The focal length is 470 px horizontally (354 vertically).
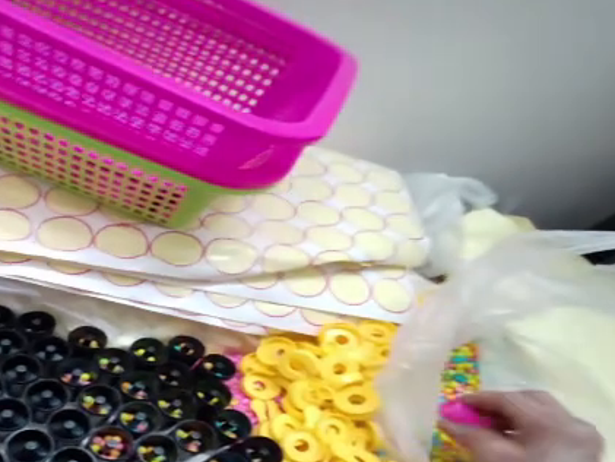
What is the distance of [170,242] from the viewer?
0.358 m

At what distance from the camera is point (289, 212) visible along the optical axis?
46.2 centimetres

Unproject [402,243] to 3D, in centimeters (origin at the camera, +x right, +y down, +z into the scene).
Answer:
(7.6, 1.9, 48.2)

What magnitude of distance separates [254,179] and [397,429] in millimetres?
251

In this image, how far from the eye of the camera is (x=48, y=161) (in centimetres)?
31.5

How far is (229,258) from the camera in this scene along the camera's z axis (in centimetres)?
37.3

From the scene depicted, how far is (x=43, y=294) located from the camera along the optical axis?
307 millimetres

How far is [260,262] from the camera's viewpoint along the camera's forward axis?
1.253 feet

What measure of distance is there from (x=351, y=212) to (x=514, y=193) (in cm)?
55.4

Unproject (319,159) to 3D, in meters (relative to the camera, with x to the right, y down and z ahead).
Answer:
(0.005, -0.090, 0.545)

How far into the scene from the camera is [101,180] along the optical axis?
321 millimetres

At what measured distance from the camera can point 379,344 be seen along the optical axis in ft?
1.366

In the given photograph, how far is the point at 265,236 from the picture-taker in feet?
1.333

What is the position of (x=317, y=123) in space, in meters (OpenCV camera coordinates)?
(0.000, -0.077, 0.314)
